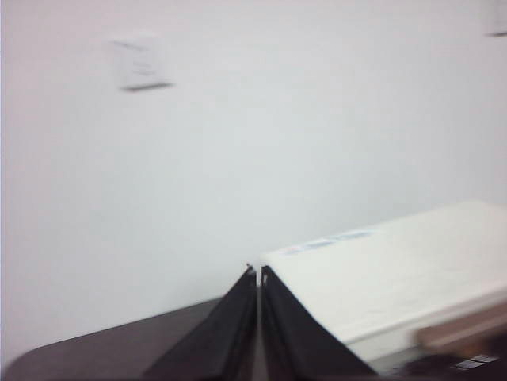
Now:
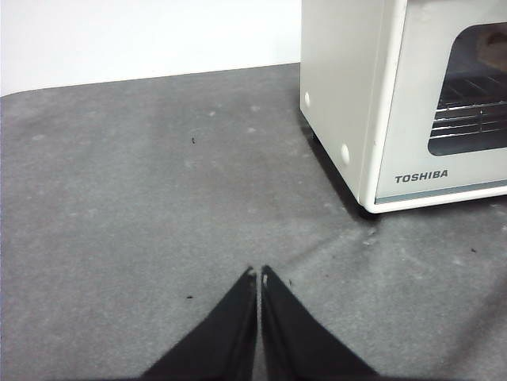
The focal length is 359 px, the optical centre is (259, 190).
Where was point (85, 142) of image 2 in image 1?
out of view
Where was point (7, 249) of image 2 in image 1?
out of view
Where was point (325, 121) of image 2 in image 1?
out of view
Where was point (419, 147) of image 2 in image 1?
out of view
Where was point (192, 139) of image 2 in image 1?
out of view
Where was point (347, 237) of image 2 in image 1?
out of view
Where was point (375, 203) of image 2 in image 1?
out of view
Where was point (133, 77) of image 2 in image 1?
[131, 320]
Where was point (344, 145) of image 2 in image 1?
out of view
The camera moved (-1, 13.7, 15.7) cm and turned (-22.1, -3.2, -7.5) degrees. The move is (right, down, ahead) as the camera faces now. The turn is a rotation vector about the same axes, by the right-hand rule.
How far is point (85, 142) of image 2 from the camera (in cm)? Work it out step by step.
In image 1: out of view, so can't triangulate
Depth ≈ 46.6 cm
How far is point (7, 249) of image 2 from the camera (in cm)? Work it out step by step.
In image 1: out of view, so can't triangulate
Depth ≈ 30.6 cm
